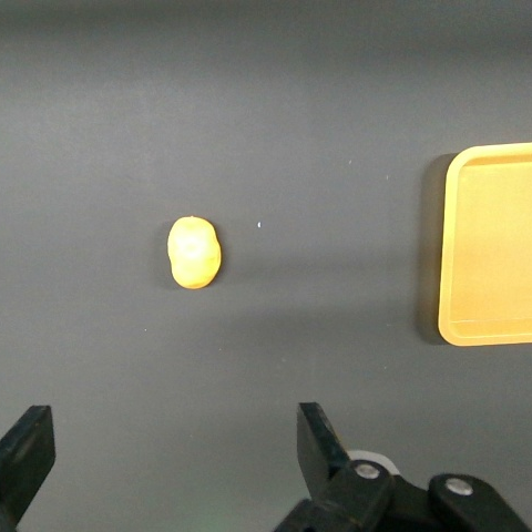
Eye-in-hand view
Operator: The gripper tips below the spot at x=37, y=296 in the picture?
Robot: yes
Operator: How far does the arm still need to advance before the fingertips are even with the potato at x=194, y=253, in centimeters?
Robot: 38.6 cm
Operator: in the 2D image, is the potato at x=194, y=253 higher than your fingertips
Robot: yes
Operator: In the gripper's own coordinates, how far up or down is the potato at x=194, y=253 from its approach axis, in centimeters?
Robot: up: 5.1 cm
